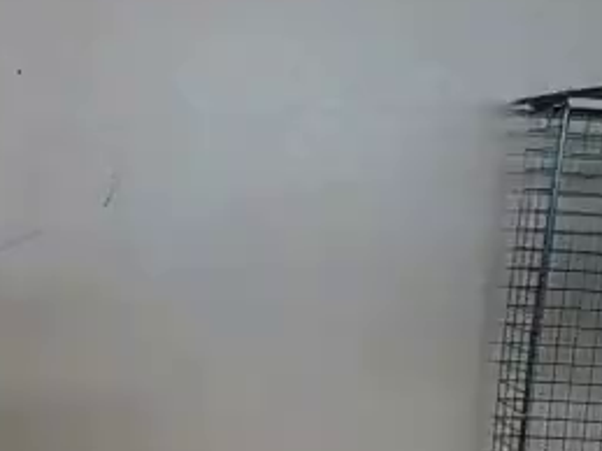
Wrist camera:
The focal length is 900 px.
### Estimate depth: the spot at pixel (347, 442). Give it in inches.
Roughly 24.4 in from the viewpoint.

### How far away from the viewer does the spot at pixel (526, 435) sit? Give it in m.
It's 0.635 m away.

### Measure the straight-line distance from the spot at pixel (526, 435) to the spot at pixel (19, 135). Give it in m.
The distance is about 0.393 m.

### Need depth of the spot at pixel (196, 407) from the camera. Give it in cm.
59.9 cm, roughly.

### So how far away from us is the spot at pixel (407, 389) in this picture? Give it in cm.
Its depth is about 62.5 cm.

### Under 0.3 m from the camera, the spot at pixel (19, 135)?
no

